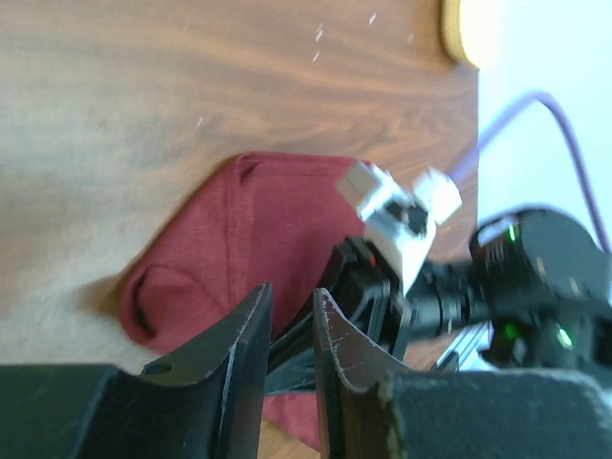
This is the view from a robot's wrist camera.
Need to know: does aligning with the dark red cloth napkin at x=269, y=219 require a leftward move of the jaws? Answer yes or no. Yes
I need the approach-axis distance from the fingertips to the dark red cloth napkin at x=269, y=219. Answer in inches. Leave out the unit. 4.8
